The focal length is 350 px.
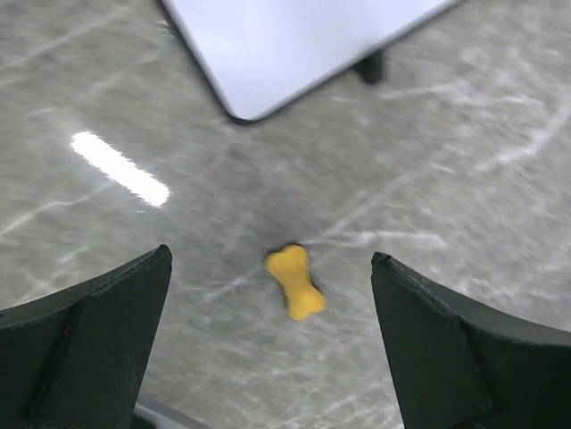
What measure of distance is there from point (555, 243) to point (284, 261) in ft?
1.054

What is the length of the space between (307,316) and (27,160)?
281 mm

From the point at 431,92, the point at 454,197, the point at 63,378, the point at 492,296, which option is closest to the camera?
the point at 63,378

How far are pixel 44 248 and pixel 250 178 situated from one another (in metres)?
0.182

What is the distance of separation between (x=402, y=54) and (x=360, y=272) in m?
0.205

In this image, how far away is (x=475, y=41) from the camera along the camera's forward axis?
311 millimetres

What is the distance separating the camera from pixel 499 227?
1.224ft

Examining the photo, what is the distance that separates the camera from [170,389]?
35.1 centimetres

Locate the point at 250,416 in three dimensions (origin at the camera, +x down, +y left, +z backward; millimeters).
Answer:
(219, 37, -379)

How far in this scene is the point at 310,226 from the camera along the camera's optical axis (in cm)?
33.0

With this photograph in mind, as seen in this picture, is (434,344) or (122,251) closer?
(434,344)

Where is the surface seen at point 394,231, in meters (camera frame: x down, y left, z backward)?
(0.015, -0.111, -0.349)

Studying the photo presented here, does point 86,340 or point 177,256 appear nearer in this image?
point 86,340

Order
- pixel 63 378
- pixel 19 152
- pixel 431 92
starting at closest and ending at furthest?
pixel 63 378
pixel 19 152
pixel 431 92

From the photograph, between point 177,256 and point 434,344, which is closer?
point 434,344

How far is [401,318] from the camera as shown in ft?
0.377

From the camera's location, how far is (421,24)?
0.977ft

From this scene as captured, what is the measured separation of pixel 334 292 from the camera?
35.5cm

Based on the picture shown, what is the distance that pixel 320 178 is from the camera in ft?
1.045

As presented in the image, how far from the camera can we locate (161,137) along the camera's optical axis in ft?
0.927

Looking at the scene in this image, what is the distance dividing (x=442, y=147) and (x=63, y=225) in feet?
1.138

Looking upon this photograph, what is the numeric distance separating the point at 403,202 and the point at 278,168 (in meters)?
0.130

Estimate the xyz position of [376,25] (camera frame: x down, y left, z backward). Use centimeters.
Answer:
(-14.3, -6.9, -25.8)
